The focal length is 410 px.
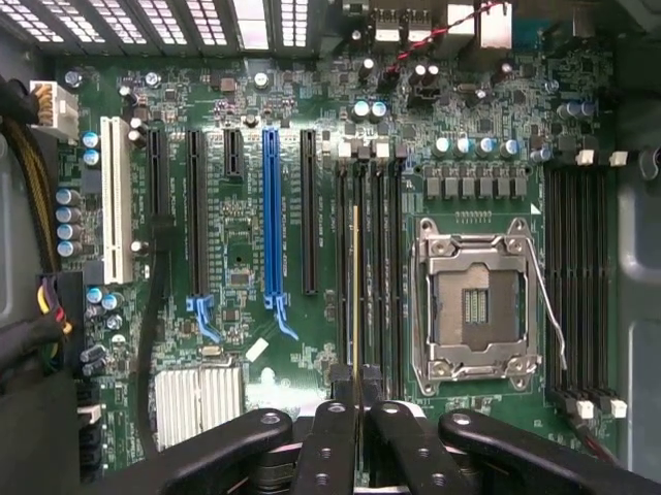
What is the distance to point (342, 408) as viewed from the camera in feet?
0.360

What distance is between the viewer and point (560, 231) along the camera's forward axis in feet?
0.785

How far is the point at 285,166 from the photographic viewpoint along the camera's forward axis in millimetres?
228

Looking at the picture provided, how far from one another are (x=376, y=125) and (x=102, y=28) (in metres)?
0.146

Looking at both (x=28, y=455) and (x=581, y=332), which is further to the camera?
(x=581, y=332)

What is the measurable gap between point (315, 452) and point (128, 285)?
0.577 ft

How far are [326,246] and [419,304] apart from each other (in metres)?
0.062

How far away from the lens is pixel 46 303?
18.7cm

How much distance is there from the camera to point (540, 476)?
0.271ft

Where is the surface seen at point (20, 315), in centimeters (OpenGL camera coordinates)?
(-15.1, -3.0, -19.6)

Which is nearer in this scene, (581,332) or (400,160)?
(400,160)

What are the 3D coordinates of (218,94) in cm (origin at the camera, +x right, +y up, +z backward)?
(-6.2, 8.8, -22.4)

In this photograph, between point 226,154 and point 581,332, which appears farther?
point 581,332

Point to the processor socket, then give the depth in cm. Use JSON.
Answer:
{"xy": [476, 303], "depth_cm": 23.6}

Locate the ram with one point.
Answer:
(356, 299)

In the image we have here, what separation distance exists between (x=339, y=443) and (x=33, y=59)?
24.4 cm

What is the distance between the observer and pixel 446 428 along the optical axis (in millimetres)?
98

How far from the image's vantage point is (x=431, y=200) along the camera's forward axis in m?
0.235

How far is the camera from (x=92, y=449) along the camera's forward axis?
0.217 meters
